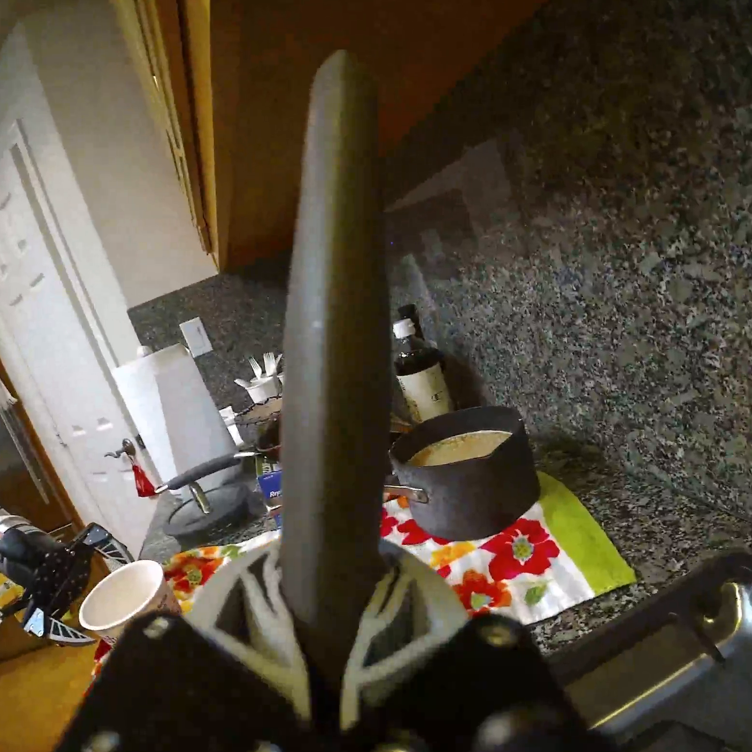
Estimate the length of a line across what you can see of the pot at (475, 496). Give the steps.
Real size ~ 12.5 cm
Edges: (416, 488), (532, 457)
Apparent size = sqrt((532 - 416)**2 + (488 - 457)**2) = 120 px
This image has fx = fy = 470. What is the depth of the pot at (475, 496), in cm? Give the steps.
Distance from the camera = focal length * real size / apparent size = 470 * 12.5 / 120 = 49.0 cm
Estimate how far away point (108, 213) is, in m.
1.39
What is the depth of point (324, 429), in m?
0.07
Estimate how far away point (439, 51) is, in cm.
38.6
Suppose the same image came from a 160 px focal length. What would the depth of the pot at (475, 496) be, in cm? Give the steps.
Distance from the camera = focal length * real size / apparent size = 160 * 12.5 / 120 = 16.7 cm
